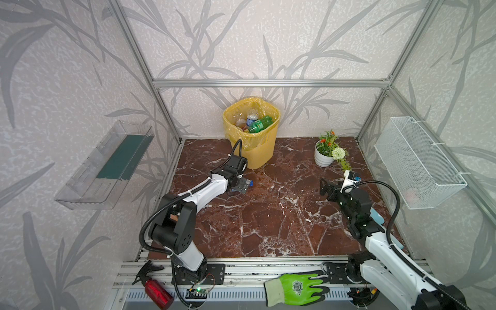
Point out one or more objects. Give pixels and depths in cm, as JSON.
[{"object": "artificial green flowering plant", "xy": [328, 146], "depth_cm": 99.1}, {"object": "white flower pot", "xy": [323, 160], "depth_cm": 102.9}]
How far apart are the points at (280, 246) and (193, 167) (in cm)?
63.5
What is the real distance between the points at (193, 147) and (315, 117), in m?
0.772
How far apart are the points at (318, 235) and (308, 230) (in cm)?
5.1
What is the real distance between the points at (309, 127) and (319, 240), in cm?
67.5
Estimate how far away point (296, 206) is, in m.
0.941
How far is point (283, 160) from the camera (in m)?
1.123
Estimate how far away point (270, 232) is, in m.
0.860
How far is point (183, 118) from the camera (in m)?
1.150
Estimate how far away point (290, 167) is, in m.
1.093
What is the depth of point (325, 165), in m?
1.072
